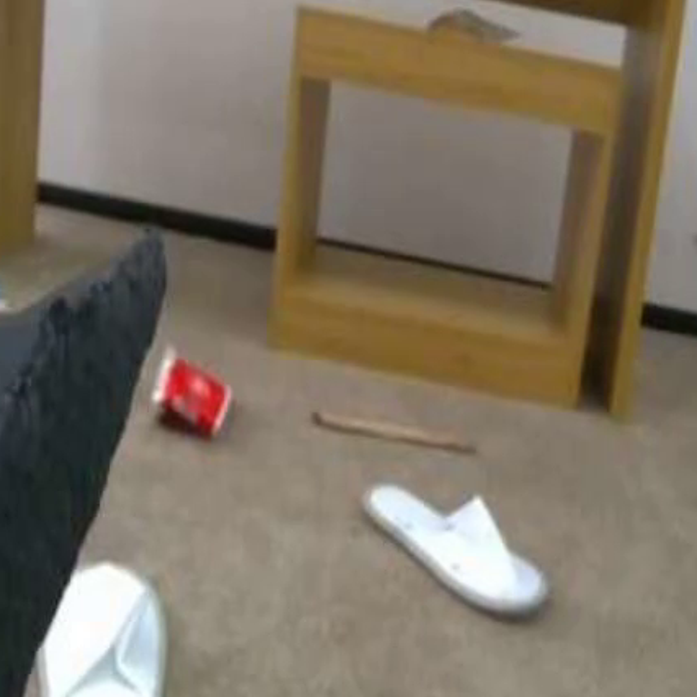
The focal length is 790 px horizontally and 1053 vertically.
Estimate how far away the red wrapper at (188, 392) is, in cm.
110.6
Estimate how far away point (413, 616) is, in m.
0.86
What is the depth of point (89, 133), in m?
2.09
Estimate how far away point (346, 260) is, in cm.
173.9
